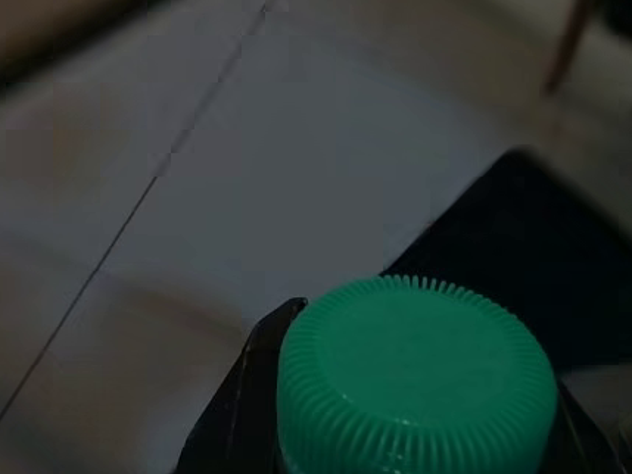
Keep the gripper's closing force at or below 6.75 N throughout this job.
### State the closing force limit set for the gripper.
The closing force limit is 6.75 N.

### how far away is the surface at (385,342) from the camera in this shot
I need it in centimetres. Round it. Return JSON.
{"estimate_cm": 7}

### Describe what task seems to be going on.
The gripper seems to be holding or grasping something with a ridged green cap.

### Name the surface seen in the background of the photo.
A pale tiled floor

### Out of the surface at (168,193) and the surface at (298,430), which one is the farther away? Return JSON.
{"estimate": "surface at (168,193)"}

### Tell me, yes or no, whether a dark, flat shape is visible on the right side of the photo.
Yes, there is a dark, flat shape on the right side.

